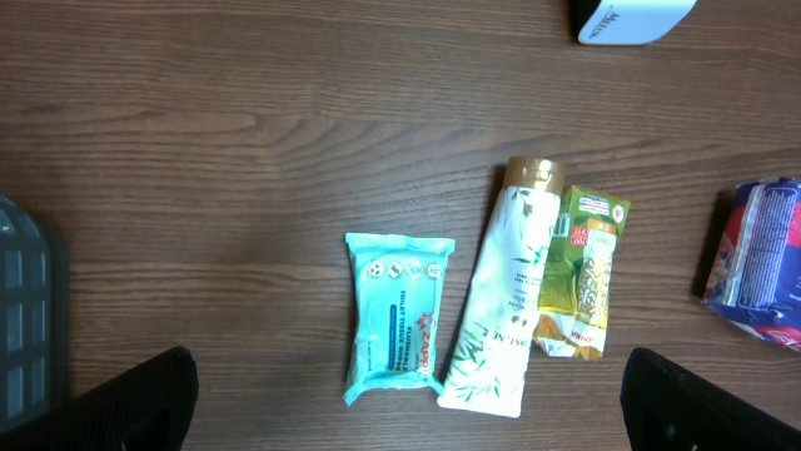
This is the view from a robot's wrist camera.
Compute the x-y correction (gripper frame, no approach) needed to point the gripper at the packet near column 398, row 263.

0.3 centimetres to the left and 9.3 centimetres down.

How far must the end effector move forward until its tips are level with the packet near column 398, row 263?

20.2 centimetres.

